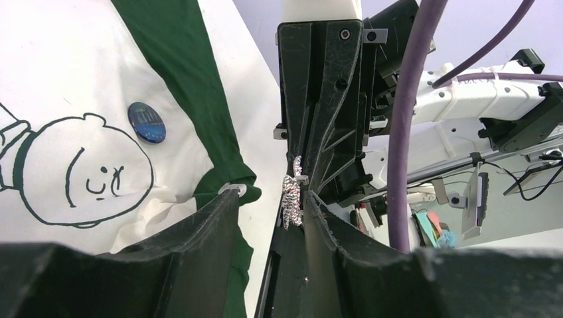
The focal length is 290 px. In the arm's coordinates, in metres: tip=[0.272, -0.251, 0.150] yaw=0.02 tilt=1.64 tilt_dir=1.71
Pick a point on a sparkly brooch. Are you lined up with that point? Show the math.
Sparkly brooch: pixel (290, 196)
Where the gripper would land if it went straight down: (98, 257)
Gap right in the image ≈ 0.015 m
Gap up in the image ≈ 0.009 m
Image right, in the arm's axes = (cos(yaw), sin(yaw)) = (cos(0.02), sin(0.02)) = (1.000, 0.020)
Image up, in the arm's axes = (-sin(yaw), cos(yaw)) = (-0.020, 1.000)
Move = gap right * image right + gap up * image up = 0.015 * (1.000, 0.020) + 0.009 * (-0.020, 1.000) = (0.015, 0.009) m
Target = tip + move = (0.272, -0.251) + (0.015, 0.009) = (0.287, -0.242) m
Distance to move = sqrt(0.015^2 + 0.009^2) = 0.017 m
Lined up (within 0.02 m)? 0.017 < 0.02, so yes
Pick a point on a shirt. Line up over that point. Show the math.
Shirt: pixel (73, 73)
Where the gripper would land if it went straight down: (98, 257)
Gap right in the image ≈ -0.089 m
Gap up in the image ≈ 0.115 m
Image right, in the arm's axes = (cos(yaw), sin(yaw)) = (cos(0.02), sin(0.02)) = (1.000, 0.020)
Image up, in the arm's axes = (-sin(yaw), cos(yaw)) = (-0.020, 1.000)
Move = gap right * image right + gap up * image up = -0.089 * (1.000, 0.020) + 0.115 * (-0.020, 1.000) = (-0.091, 0.113) m
Target = tip + move = (0.272, -0.251) + (-0.091, 0.113) = (0.181, -0.138) m
Distance to move = sqrt((-0.091)^2 + 0.113^2) = 0.145 m
Lined up to begin with (within 0.02 m)? 0.145 >= 0.02, so no
